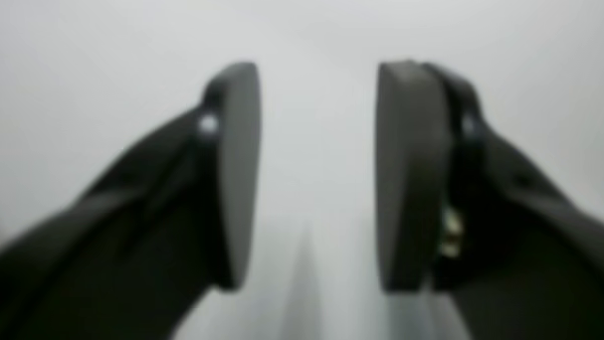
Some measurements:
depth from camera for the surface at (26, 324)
2.3 inches
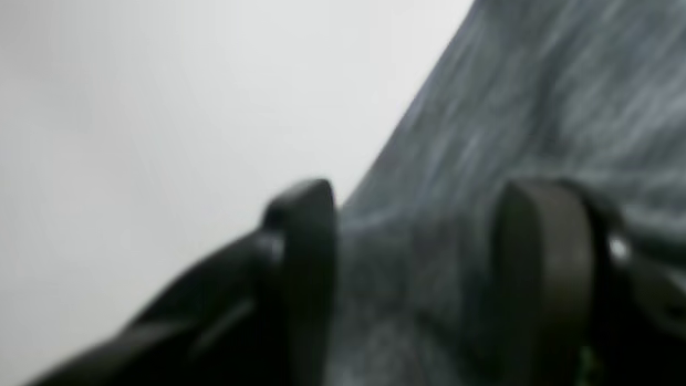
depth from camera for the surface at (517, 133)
5.5 inches
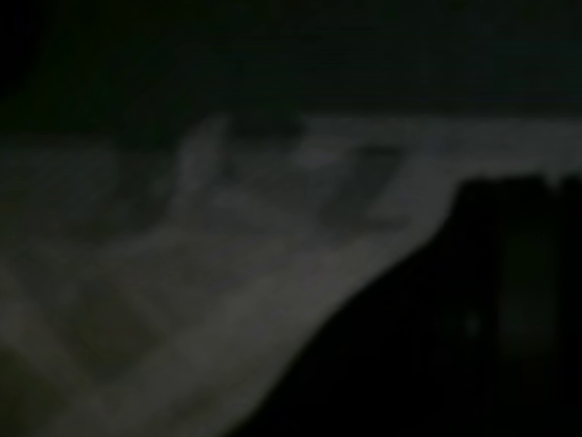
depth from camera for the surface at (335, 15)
21.6 inches
